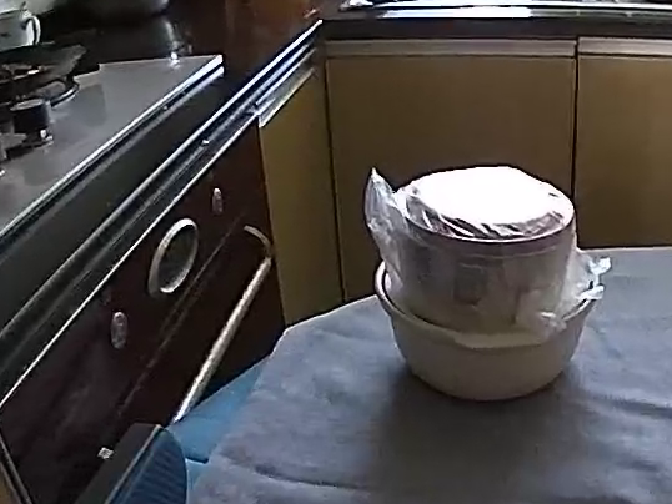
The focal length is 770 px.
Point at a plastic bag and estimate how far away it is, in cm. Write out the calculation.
Position in the image: (477, 246)
Endpoints: (380, 251), (580, 251)
Size in pixels = 580 - 380 = 200 px
Real size ≈ 15.4 cm
Depth = focal length · real size / size in pixels = 770 · 15.4 / 200 = 59.3 cm
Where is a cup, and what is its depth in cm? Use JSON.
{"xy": [13, 26], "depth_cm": 98.9}
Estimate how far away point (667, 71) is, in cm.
123.1
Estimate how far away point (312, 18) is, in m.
1.246
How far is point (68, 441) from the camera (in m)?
0.483
